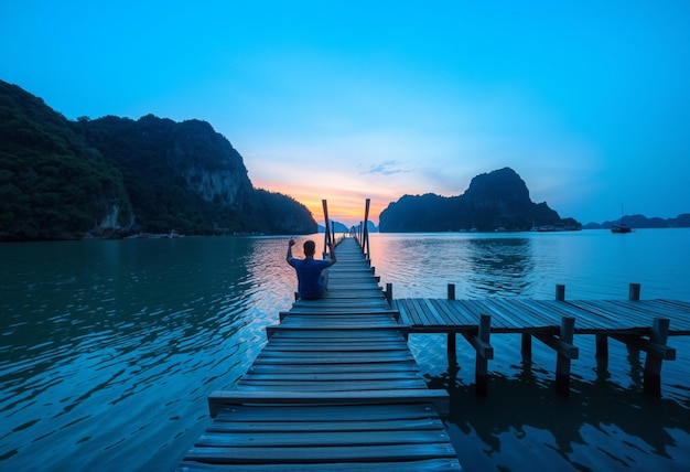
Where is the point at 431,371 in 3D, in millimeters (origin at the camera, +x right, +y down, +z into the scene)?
(2402, 3749, 8594)

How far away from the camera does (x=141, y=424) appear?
5734mm

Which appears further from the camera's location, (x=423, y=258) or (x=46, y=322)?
(x=423, y=258)

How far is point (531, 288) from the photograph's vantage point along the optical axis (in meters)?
20.2

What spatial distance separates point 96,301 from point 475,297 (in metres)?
19.9

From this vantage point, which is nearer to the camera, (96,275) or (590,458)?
(590,458)

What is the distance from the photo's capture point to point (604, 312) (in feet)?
28.5

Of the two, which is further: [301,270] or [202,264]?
[202,264]

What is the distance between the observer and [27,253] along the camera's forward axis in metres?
36.6

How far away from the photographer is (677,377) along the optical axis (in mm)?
7781

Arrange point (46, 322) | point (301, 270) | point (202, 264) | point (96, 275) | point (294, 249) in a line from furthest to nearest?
1. point (294, 249)
2. point (202, 264)
3. point (96, 275)
4. point (46, 322)
5. point (301, 270)

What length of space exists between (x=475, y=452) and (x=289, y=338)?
374 cm

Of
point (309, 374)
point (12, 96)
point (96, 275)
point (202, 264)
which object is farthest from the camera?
point (12, 96)

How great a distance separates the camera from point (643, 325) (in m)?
7.39

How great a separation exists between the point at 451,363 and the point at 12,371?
11538 mm

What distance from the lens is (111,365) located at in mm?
8250

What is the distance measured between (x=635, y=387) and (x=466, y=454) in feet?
17.8

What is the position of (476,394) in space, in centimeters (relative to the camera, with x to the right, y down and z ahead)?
(306, 367, 719)

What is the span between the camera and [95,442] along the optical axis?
5172 mm

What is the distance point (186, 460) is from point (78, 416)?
522cm

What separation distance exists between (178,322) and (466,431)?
1099 cm

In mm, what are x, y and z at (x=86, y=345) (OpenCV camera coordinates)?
(-8031, 3408, 9617)

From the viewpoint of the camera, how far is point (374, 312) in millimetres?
7281
